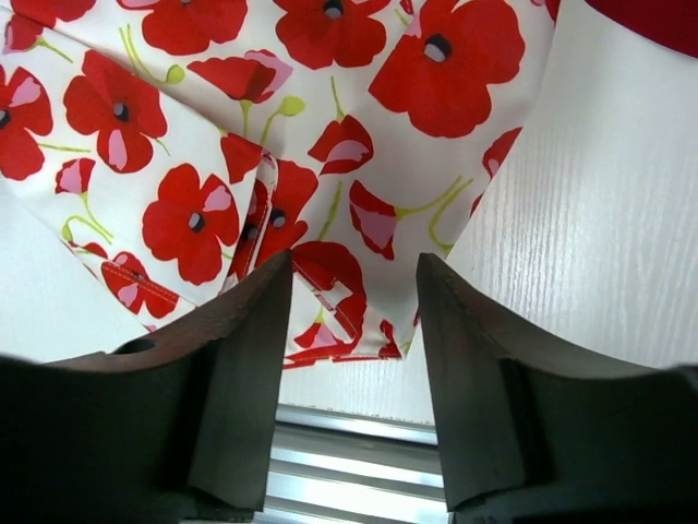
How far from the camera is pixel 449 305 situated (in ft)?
0.371

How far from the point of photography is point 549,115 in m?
0.217

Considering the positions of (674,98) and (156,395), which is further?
(674,98)

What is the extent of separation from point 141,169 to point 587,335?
25.8 centimetres

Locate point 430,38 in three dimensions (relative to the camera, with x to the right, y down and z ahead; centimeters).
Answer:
(3.5, -9.1, 18.5)

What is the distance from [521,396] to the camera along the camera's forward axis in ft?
0.209

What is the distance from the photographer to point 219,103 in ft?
0.695

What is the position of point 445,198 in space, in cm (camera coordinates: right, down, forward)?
(4.6, -2.4, 20.3)

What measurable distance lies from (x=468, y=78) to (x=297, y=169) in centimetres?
9.1

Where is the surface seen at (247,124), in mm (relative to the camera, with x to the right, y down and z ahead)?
(-51, -62, 213)

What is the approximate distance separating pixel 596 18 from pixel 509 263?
0.124 meters

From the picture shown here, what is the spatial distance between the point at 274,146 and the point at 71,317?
19.0 cm

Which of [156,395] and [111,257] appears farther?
[111,257]

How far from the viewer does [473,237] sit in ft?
0.766

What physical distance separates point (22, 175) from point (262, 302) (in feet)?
0.716

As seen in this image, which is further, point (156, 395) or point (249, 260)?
point (249, 260)

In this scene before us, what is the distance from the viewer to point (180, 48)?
208 millimetres

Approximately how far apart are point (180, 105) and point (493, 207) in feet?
0.563

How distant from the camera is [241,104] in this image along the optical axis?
21.0 centimetres

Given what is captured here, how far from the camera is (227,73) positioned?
205 mm

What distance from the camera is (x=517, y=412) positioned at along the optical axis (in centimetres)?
6.5
